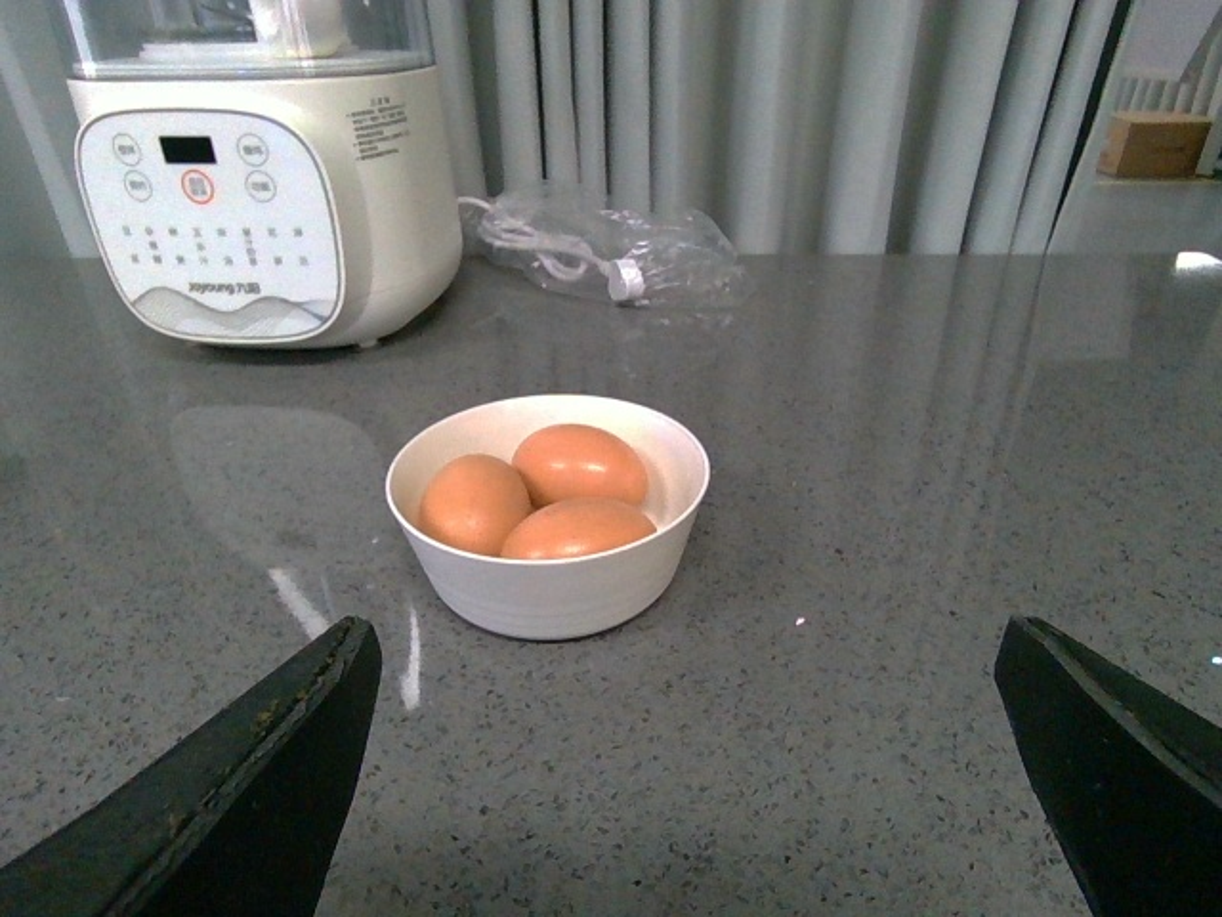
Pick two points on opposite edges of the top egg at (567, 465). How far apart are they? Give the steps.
Physical size ≈ 5.3 cm
Edges: (512, 465), (644, 465)
Size in pixels = 644 − 512 = 132 px
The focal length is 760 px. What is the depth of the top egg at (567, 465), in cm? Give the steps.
Depth = focal length × physical size / size in pixels = 760 × 5.3 / 132 = 30.5 cm
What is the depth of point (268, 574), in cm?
30.2
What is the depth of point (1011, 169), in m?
0.670
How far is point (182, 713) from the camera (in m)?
0.241
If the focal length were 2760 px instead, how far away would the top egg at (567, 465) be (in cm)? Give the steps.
Depth = focal length × physical size / size in pixels = 2760 × 5.3 / 132 = 110.8 cm
